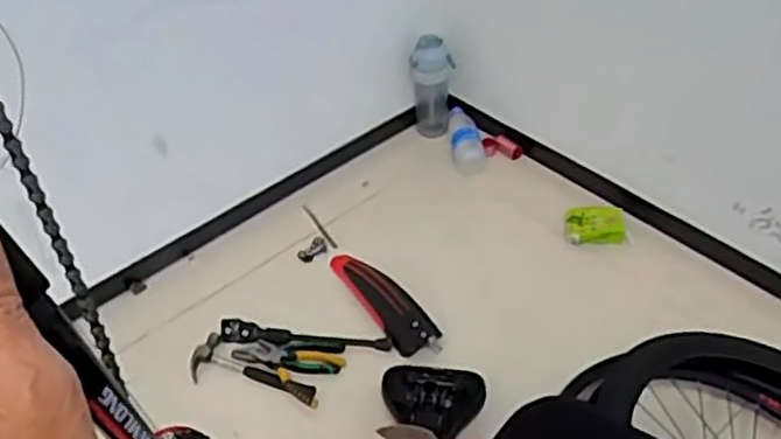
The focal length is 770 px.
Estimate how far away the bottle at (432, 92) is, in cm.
175.1
